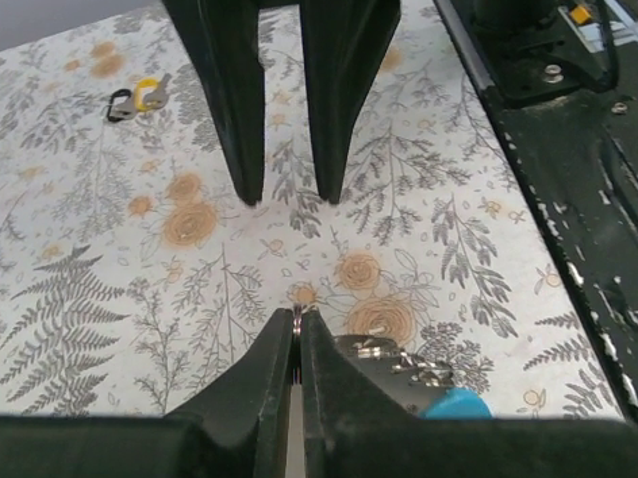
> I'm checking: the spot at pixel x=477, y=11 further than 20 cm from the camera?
yes
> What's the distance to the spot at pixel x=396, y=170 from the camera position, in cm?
38.1 cm
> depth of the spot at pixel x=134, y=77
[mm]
542 mm
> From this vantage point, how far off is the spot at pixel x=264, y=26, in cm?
54.2 cm
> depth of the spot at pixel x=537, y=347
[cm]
28.2 cm
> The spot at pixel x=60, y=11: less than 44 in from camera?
yes
